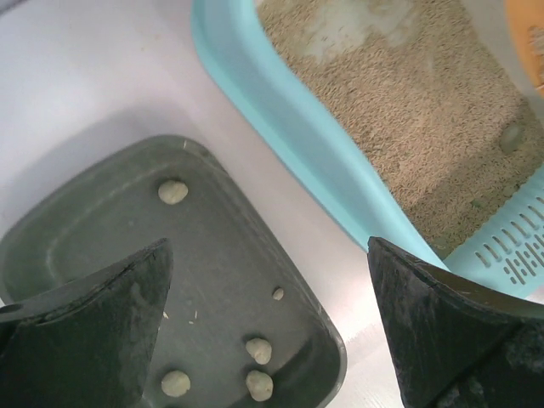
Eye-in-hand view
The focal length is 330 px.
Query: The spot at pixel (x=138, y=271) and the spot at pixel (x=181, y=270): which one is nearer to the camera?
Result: the spot at pixel (x=138, y=271)
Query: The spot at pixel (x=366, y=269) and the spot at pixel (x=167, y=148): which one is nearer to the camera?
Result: the spot at pixel (x=167, y=148)
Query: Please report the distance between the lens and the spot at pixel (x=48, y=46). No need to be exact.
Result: ~38 centimetres
